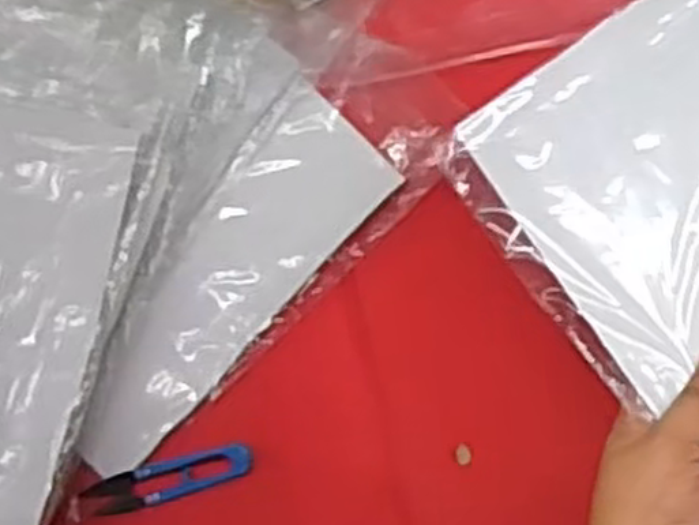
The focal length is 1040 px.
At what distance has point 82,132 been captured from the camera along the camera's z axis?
0.653 m

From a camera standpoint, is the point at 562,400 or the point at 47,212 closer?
the point at 562,400

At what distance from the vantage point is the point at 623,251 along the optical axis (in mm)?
515

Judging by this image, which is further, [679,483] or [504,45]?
[504,45]

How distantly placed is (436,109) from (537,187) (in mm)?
105

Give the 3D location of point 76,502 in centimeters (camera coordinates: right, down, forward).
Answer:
(-15.8, 14.4, 65.3)

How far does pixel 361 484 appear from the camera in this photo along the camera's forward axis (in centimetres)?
60.3

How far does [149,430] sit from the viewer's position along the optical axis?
2.176ft

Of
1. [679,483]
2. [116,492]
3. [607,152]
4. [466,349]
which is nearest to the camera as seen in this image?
[679,483]

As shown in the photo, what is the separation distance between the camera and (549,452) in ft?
1.901

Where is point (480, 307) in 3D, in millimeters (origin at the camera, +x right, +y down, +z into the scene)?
(75, 26, 588)

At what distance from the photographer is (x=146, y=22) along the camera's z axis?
636mm

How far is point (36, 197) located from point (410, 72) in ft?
0.762

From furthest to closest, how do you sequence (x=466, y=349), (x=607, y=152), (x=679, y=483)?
(x=466, y=349) > (x=607, y=152) > (x=679, y=483)

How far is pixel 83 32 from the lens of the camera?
662 mm

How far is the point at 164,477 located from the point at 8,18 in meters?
0.293

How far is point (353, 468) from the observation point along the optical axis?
0.606 meters

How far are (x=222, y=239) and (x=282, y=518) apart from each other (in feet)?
0.565

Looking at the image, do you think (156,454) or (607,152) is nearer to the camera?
(607,152)

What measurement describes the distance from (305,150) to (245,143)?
3.6 centimetres

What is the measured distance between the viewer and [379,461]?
602 millimetres

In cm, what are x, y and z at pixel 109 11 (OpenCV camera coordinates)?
(-13.5, -14.5, 65.7)

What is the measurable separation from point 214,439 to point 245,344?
5.9 centimetres
